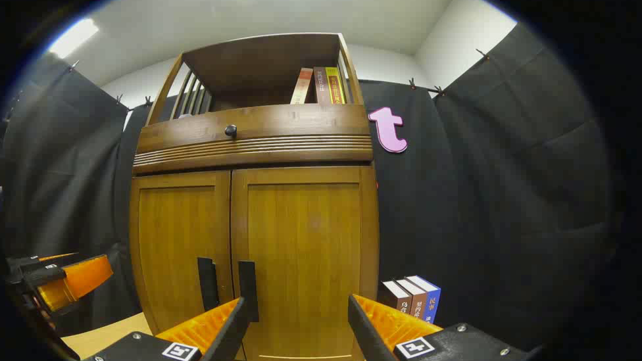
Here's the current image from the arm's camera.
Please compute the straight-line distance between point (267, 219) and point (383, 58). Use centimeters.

160.1 cm.

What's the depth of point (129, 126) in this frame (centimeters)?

93.7 cm.

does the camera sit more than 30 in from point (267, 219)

No.

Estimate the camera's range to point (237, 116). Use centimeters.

42.0 cm.

